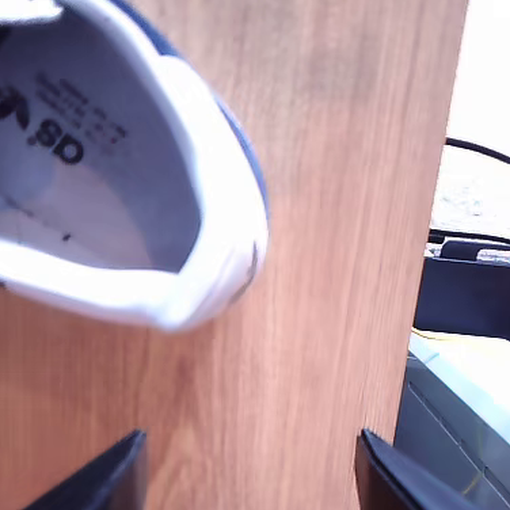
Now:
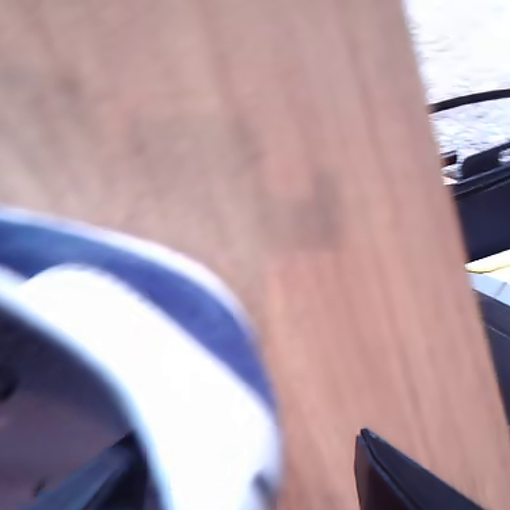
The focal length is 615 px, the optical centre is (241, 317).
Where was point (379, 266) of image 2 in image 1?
[368, 211]
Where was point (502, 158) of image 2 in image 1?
[479, 256]
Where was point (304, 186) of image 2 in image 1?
[343, 127]
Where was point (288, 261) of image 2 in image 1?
[307, 176]
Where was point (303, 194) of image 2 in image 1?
[339, 132]
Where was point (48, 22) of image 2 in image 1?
out of view
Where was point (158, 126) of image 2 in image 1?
[262, 32]
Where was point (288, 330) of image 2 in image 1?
[284, 227]
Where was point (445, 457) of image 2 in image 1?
[351, 378]
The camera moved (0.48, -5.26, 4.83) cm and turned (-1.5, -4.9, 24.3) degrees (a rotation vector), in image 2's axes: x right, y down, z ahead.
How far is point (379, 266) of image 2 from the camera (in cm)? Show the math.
Same point in image 1: (368, 211)
Lens distortion: small
Without the rotation = (368, 211) rotated by (1.5, 4.9, -24.3) degrees = (363, 138)
Disparity in y = 138 - 266 = -128 px
Pixels from centre = 138 - 317 = -179 px
Depth = (focal length · move down - pixels from centre · move ahead) / disparity = (615 · (-5.26) - (-179) · 4.83) / (-128) = (-3234.9 - (-864.57)) / (-128) = -2370.33 / (-128) = 18.5 cm
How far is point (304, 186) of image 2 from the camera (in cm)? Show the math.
Same point in image 1: (343, 127)
Lens distortion: small
Without the rotation = (343, 127) rotated by (1.5, 4.9, -24.3) degrees = (304, 70)
Disparity in y = 70 - 186 = -116 px
Pixels from centre = 70 - 317 = -247 px
Depth = (focal length · move down - pixels from centre · move ahead) / disparity = (615 · (-5.26) - (-247) · 4.83) / (-116) = (-3234.9 - (-1193.01)) / (-116) = -2041.89 / (-116) = 17.6 cm
